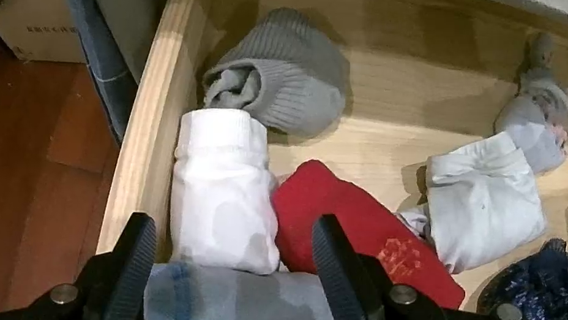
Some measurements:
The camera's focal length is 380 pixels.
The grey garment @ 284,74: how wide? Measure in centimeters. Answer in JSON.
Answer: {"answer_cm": 7.3}
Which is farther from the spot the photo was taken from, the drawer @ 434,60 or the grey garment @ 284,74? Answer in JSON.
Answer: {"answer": "drawer"}
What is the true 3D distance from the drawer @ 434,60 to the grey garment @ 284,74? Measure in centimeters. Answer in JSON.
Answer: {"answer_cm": 14.4}
